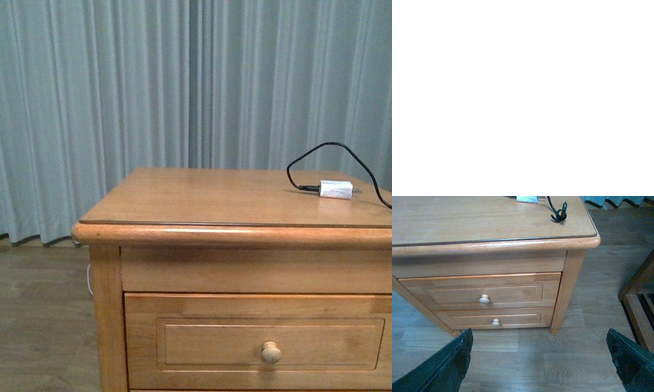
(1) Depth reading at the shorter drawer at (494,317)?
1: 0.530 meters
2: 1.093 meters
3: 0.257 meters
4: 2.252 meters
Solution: 1
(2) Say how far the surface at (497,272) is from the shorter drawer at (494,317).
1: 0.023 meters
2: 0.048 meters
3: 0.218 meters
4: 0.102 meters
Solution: 3
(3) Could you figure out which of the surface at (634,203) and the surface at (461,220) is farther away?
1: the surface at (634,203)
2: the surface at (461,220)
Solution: 1
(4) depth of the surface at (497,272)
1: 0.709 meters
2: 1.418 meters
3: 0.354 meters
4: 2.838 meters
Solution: 3
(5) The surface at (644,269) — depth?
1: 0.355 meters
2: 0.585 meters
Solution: 2
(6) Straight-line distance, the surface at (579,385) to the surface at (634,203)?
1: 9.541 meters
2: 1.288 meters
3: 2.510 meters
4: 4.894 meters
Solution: 2
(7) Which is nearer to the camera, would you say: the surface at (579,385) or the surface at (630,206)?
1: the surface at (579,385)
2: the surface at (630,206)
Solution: 1
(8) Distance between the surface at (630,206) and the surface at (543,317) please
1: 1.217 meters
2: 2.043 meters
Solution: 1
